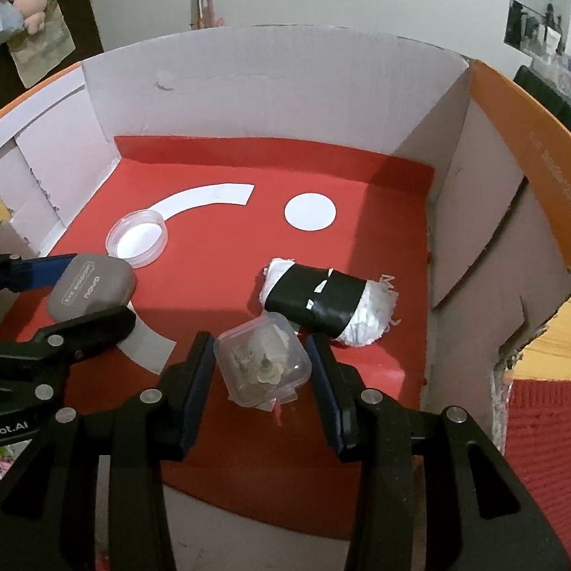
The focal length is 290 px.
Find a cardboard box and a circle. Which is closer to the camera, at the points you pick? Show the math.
Cardboard box: at (361, 102), depth ≈ 14.5 cm
Circle: at (309, 211), depth ≈ 18.1 cm
Compare the depths: 14.5 < 18.1
Closer to the camera: cardboard box
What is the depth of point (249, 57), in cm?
14.6
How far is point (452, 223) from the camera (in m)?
0.13
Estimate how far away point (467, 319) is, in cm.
9.9
